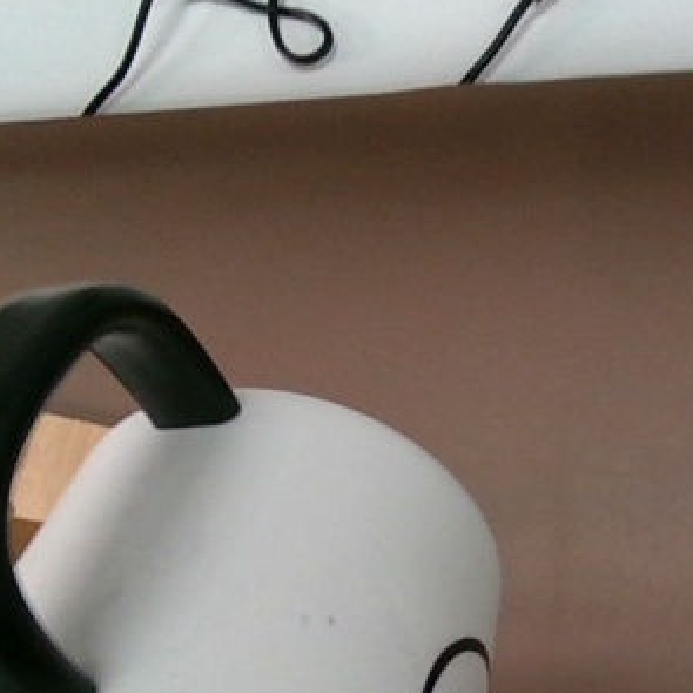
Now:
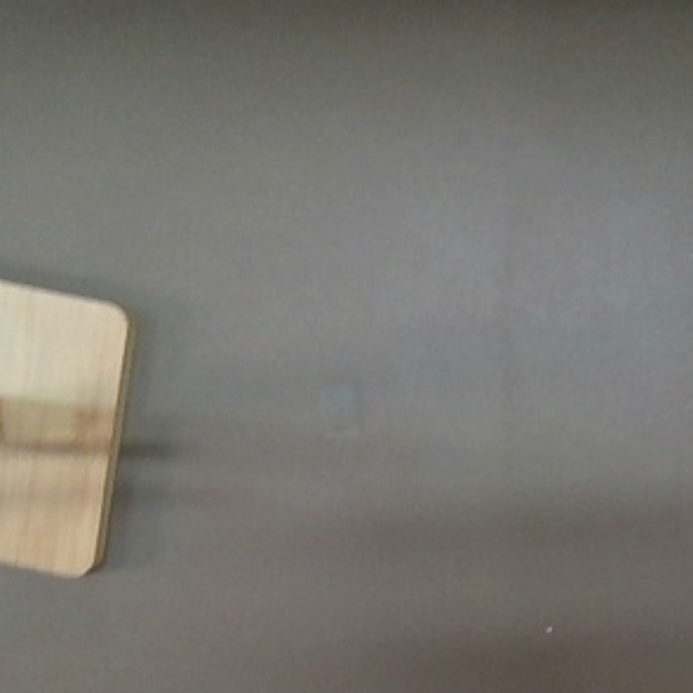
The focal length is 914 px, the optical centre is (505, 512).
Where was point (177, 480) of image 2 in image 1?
hidden
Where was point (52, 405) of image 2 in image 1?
hidden
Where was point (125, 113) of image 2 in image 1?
[223, 280]
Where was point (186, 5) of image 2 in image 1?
[286, 191]
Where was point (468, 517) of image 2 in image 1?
[514, 663]
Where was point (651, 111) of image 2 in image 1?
out of view
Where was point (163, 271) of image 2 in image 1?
hidden
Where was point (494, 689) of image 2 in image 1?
out of view
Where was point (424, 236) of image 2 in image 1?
[482, 382]
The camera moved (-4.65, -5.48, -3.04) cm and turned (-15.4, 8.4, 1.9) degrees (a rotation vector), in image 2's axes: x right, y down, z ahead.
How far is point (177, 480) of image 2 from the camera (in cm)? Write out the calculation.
Same point in image 1: hidden, so can't triangulate
Depth ≈ 53.3 cm
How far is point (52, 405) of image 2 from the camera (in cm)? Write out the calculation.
Same point in image 1: hidden, so can't triangulate
Depth ≈ 52.1 cm
